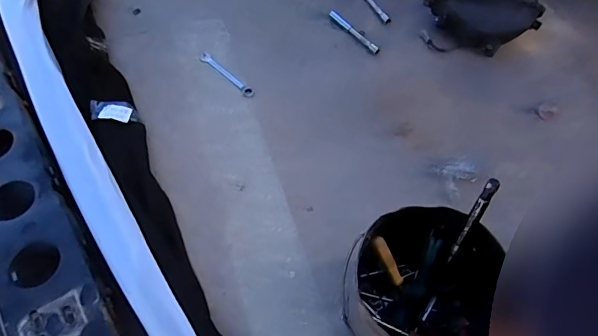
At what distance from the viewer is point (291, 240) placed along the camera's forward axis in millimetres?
847

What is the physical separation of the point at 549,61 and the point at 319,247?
753 millimetres

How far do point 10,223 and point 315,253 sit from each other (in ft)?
1.774

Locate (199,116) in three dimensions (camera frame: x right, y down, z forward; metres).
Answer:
(-0.224, -0.119, 0.993)

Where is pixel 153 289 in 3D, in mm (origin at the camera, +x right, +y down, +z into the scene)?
(-241, 203, 737)

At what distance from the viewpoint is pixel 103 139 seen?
0.896 m

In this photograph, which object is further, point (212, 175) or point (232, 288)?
point (212, 175)

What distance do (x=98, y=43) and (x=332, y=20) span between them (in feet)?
1.867

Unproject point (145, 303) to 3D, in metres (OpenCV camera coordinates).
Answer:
(-0.251, 0.224, 0.728)

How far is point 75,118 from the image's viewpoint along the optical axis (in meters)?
0.904

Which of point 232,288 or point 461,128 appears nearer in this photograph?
point 232,288

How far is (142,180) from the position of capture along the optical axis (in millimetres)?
870

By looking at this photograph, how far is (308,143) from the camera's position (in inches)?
37.33

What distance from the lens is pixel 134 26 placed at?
114.3 cm

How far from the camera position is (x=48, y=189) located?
2.727 feet

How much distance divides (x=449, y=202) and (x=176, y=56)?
0.744 meters

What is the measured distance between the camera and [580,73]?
1.011 metres

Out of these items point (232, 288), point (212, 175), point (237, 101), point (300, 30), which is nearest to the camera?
point (232, 288)

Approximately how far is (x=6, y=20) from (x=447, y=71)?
105.6cm

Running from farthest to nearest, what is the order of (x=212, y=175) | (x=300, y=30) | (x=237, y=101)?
(x=300, y=30) > (x=237, y=101) > (x=212, y=175)

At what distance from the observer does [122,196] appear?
831 millimetres

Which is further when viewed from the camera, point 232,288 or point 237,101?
point 237,101

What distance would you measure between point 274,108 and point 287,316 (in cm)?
46.9
